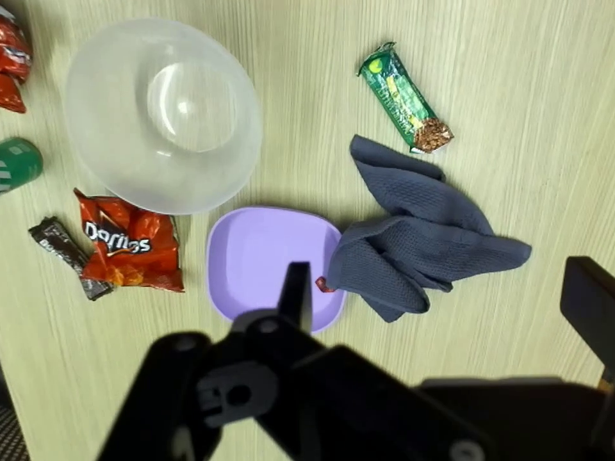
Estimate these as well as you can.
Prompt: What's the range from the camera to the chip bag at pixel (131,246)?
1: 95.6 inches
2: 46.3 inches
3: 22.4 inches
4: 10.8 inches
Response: 3

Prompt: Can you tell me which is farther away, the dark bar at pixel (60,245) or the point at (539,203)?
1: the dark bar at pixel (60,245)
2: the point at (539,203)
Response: 1

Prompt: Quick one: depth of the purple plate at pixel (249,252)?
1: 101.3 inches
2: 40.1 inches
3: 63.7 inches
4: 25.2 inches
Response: 4

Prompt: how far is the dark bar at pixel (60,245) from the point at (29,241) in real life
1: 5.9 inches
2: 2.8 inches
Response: 2

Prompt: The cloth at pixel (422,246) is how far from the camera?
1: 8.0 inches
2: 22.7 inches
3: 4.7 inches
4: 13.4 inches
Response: 2

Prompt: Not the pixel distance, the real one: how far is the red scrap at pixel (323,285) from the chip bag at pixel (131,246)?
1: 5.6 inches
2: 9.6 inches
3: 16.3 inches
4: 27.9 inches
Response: 2

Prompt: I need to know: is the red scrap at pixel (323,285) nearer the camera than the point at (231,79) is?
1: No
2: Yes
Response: 1

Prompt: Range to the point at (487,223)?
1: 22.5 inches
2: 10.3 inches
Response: 1

